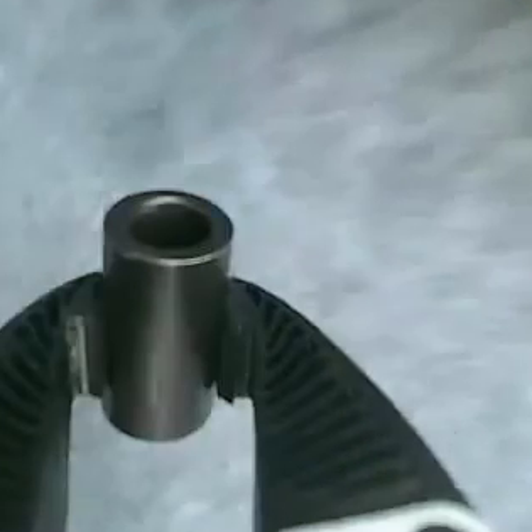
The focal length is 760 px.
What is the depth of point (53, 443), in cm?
9.2
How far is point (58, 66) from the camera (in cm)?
14.6
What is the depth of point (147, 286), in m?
0.108
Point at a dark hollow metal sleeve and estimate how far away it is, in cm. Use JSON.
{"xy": [164, 286], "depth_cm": 10.7}
